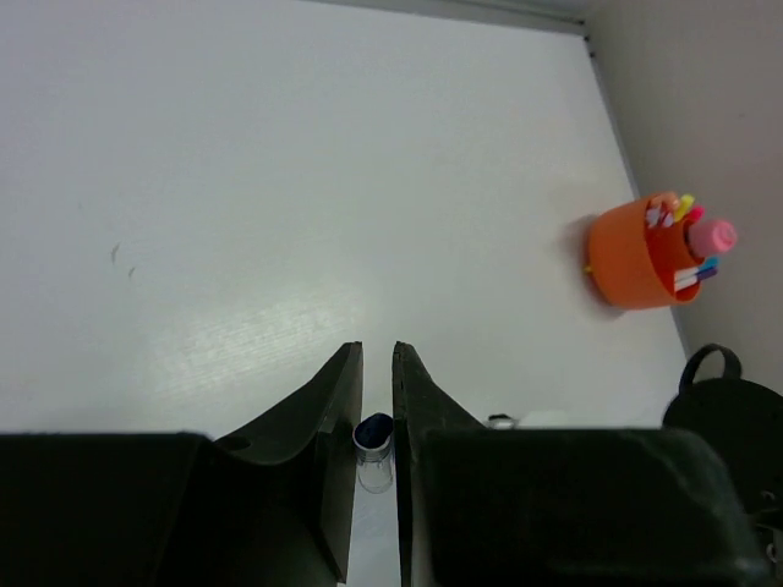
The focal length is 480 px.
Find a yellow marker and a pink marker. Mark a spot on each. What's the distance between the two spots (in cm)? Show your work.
Yellow marker: at (686, 201), depth ≈ 61.9 cm
Pink marker: at (713, 237), depth ≈ 56.4 cm
Gap in the image plane ≈ 5.4 cm
Depth gap = 61.9 - 56.4 = 5.5 cm
Straight-line distance = √(gap in the image plane² + depth gap²) = √(5.4² + 5.5²) = 7.7 cm
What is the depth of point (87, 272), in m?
0.33
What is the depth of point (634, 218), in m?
0.59
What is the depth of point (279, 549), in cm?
6.1
